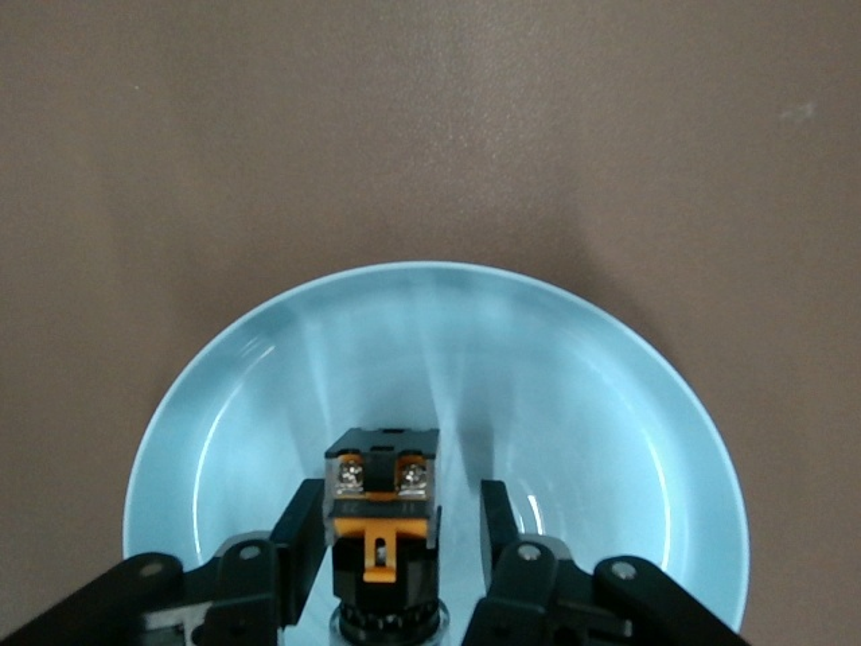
> The blue plate near (548, 400) relative to the end effector axis, up/down, as seen from the wrist camera? No need to be exact. Write numbers in words.
Four centimetres up.
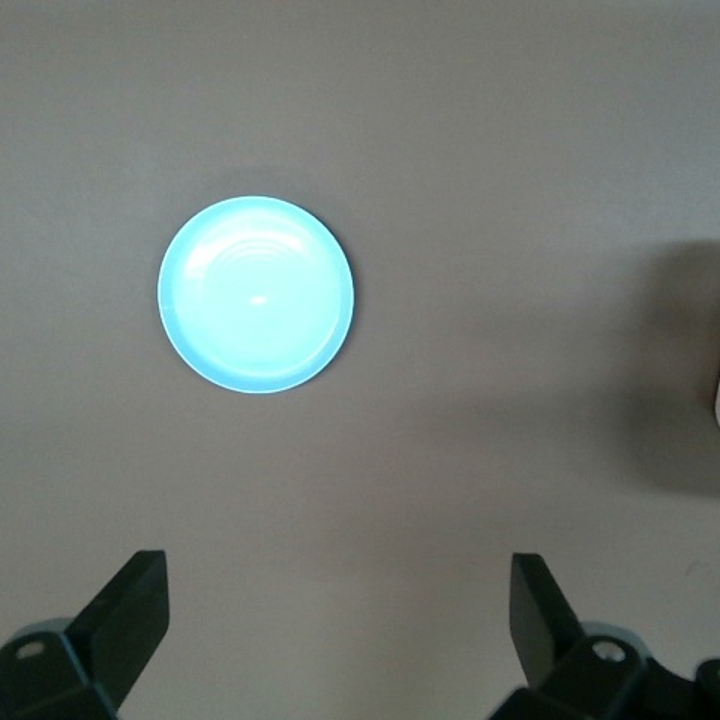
> The blue plate near (255, 285) relative to the end effector axis, up/down, as seen from the wrist camera? No need to be exact. Write numbers in words.
Ten centimetres up.
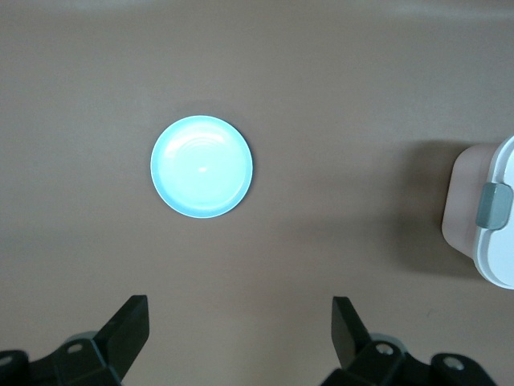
> The blue plate near (201, 164) relative to the end effector axis, up/down, as seen from the wrist camera? No need to be exact. Write numbers in words.
Eight centimetres up.
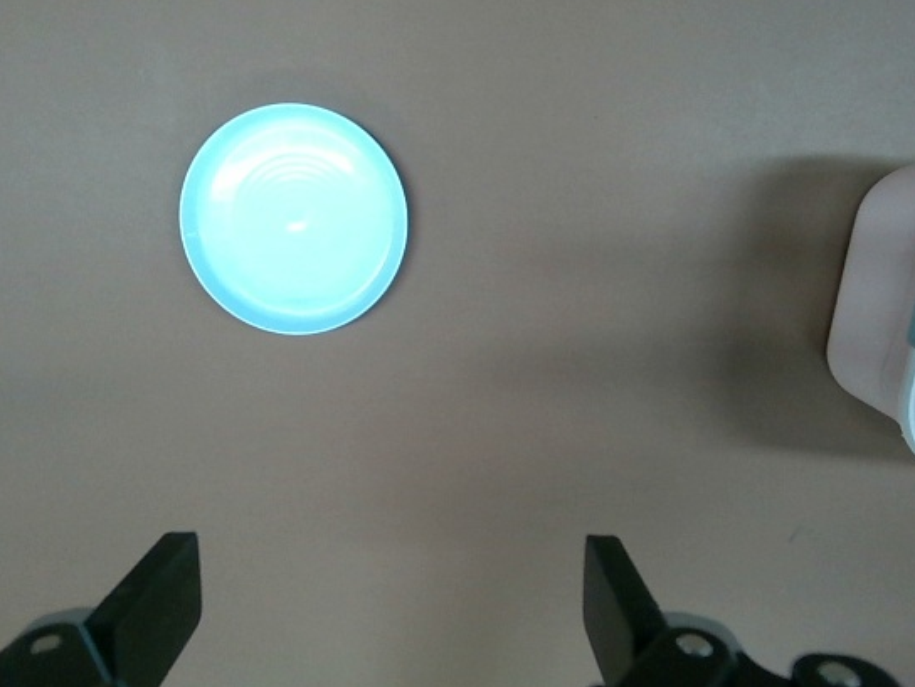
> The blue plate near (295, 213) relative to the end effector axis, up/down, as seen from the wrist camera? No need to be exact. Write numbers in words.
Twelve centimetres up.
